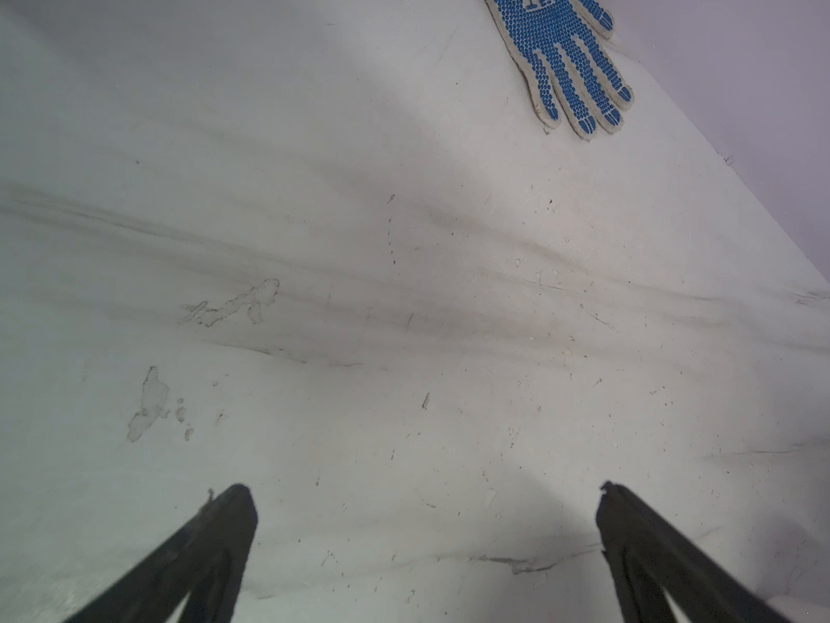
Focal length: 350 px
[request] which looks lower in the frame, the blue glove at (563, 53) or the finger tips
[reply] The finger tips.
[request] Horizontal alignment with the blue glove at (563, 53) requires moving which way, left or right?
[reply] Right.
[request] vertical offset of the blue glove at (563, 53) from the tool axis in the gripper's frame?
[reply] Up: 0.135m.
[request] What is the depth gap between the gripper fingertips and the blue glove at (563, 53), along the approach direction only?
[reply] 0.306m.
